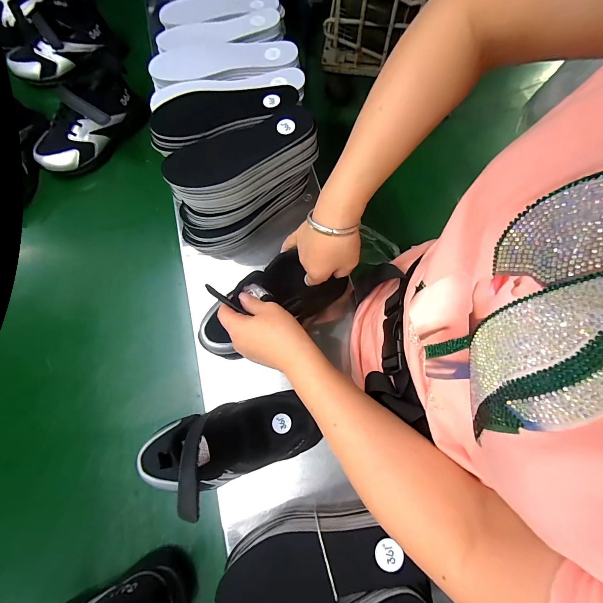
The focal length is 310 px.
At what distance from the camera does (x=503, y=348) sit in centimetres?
15.7

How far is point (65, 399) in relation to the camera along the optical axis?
0.426 m

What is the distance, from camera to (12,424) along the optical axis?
0.403 m

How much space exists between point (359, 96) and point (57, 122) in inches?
55.47

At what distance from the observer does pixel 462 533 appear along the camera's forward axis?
0.188m

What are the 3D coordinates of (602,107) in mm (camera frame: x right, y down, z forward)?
(130, -84, 133)

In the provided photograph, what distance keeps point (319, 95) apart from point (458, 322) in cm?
169.3

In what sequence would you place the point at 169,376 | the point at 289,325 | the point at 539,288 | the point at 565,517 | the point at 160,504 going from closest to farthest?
the point at 565,517 → the point at 539,288 → the point at 289,325 → the point at 160,504 → the point at 169,376

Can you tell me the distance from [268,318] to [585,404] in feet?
0.728

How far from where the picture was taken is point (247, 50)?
0.504 metres

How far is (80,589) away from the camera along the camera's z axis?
35.4cm

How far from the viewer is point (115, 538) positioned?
37.0 centimetres

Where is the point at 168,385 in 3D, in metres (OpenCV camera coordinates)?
(-0.193, 0.122, 0.444)

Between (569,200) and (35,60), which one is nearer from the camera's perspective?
(569,200)

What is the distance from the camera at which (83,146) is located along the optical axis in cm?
52.5

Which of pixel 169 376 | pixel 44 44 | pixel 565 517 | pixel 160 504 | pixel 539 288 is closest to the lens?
pixel 565 517

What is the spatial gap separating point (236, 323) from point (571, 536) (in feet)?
0.852

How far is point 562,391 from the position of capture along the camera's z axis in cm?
13.2

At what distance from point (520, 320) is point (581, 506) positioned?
78 mm

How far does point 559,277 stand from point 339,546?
1.022ft

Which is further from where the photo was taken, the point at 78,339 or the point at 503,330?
the point at 78,339

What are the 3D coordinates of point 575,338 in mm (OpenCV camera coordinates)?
(120, 16, 135)

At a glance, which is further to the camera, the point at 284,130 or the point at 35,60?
the point at 35,60
